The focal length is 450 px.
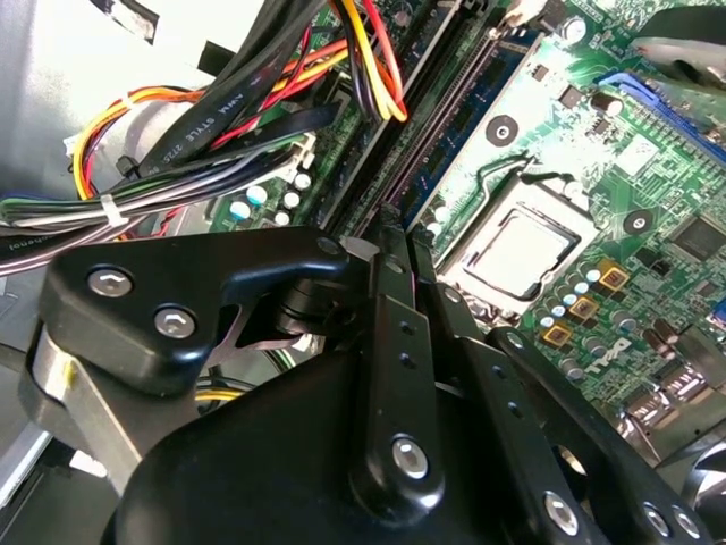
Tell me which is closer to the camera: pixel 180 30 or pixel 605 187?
pixel 180 30

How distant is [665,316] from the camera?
21.5 cm

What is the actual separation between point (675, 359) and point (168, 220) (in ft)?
0.83

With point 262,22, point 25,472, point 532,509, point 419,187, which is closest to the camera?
point 532,509

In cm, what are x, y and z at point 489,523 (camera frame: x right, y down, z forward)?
(1.9, 3.8, 6.7)

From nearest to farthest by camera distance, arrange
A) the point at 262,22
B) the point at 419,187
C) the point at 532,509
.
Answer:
the point at 532,509 → the point at 262,22 → the point at 419,187

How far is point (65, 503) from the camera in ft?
0.66

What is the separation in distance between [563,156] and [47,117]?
205 millimetres

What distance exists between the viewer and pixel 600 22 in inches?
5.83

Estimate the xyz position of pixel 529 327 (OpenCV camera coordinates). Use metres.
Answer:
(0.080, 0.027, 0.213)

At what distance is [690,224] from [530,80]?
0.319 feet

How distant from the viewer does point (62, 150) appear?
7.35 inches

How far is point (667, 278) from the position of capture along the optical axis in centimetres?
20.3

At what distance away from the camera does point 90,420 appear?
0.222ft

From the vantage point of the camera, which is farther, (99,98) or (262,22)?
(99,98)

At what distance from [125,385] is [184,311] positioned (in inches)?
0.55

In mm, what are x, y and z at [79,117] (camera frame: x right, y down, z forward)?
(-114, -62, 180)

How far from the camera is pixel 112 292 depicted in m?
0.07

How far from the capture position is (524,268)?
0.19m

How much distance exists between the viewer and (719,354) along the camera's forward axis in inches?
8.31

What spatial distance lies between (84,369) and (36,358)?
0.044 feet
